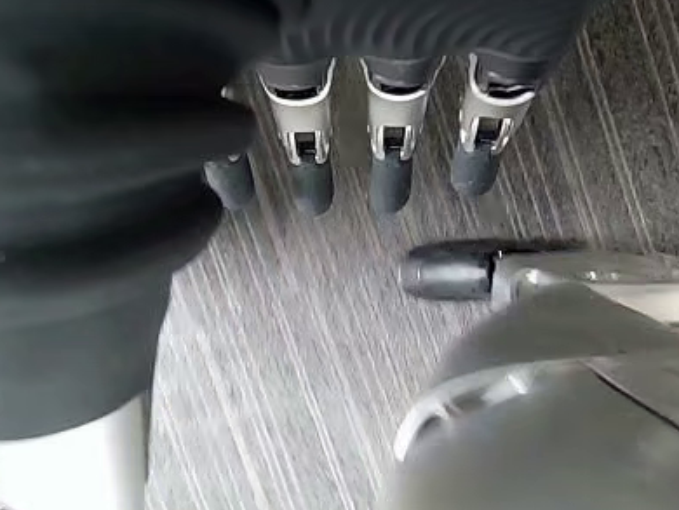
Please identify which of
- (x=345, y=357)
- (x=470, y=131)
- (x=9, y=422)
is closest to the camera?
(x=9, y=422)

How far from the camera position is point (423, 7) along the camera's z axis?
0.270 feet

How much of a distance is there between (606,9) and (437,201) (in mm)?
234

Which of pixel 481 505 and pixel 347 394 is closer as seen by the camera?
pixel 481 505

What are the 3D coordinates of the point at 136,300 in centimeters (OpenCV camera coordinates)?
(-2.4, 0.5, 6.4)

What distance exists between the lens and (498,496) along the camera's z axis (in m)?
0.15

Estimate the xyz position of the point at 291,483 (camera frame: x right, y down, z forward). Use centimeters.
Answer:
(-5.9, 28.1, 66.6)

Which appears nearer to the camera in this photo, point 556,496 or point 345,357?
point 556,496

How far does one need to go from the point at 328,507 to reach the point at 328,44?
66.4cm

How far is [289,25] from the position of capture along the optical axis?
7.8 centimetres

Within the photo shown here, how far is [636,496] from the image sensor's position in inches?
5.07

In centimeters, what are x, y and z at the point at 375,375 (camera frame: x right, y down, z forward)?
(4.1, 13.9, 62.5)

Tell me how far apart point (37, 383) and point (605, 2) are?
0.60 m

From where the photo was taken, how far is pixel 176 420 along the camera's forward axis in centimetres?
69.5

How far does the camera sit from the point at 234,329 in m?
0.66

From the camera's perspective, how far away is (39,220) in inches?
2.04

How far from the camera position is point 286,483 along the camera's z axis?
668 mm

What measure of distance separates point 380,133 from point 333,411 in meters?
0.48

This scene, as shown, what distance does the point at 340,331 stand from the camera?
62.9 centimetres

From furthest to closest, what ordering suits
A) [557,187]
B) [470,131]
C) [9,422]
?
[557,187] > [470,131] > [9,422]

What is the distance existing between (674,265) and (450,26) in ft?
1.79

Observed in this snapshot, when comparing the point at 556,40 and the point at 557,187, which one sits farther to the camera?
the point at 557,187

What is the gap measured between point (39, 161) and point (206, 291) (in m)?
0.63
